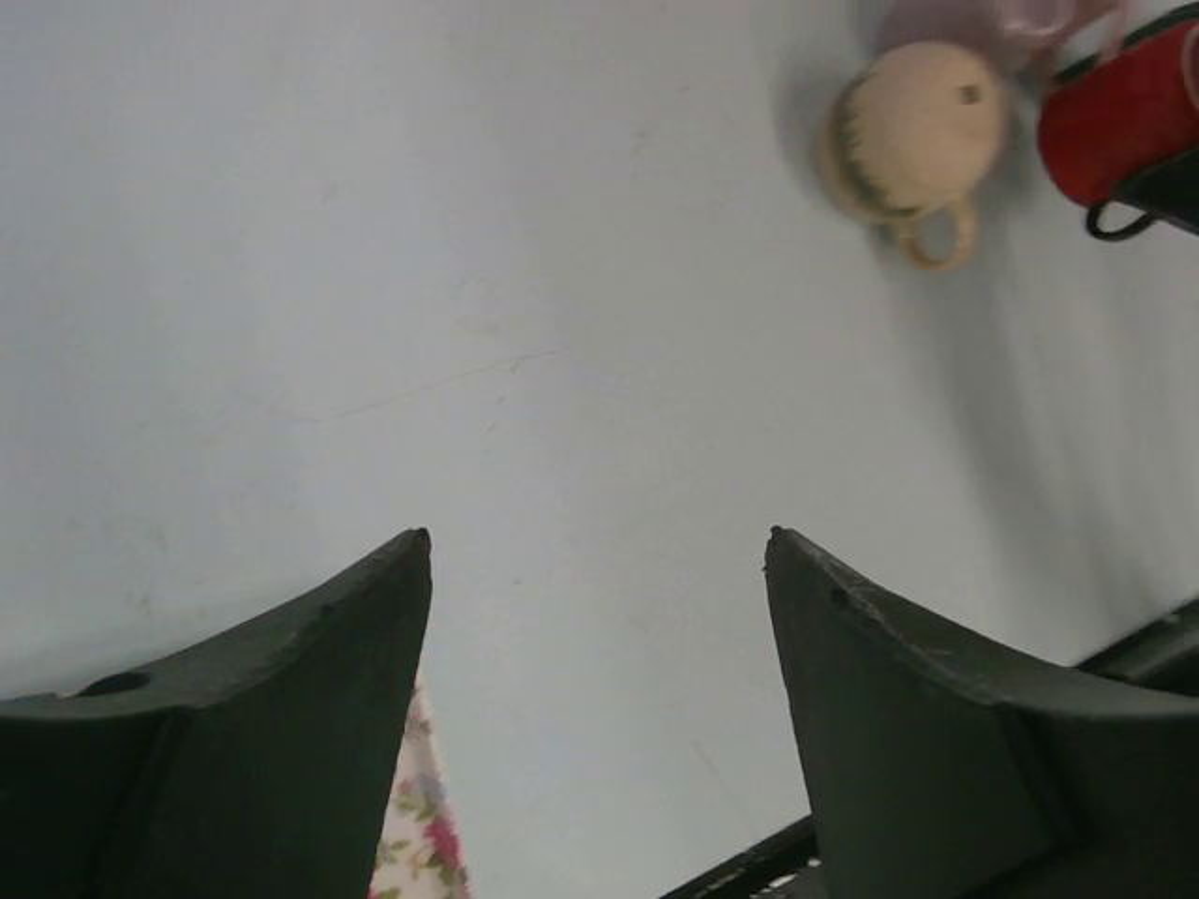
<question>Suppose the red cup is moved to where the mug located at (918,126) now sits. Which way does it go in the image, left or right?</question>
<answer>left</answer>
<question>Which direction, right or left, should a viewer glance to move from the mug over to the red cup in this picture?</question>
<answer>right</answer>
